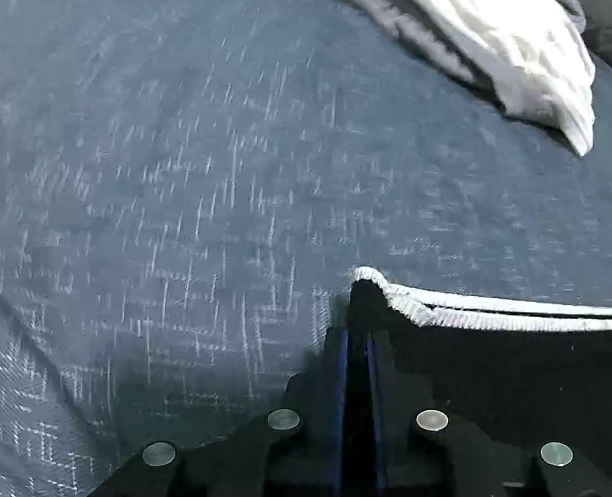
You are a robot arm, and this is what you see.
**Question:** How far from the camera would you say the spot at pixel (x=569, y=124) is? A rough figure will do.
**Answer:** 31 centimetres

**Question:** depth from camera for the spot at pixel (x=527, y=75)
A rough figure will do.
**Answer:** 30 centimetres

**Question:** Between the spot at pixel (x=489, y=59) and the spot at pixel (x=95, y=164), which is further from where the shot was taken?
**Answer:** the spot at pixel (x=489, y=59)

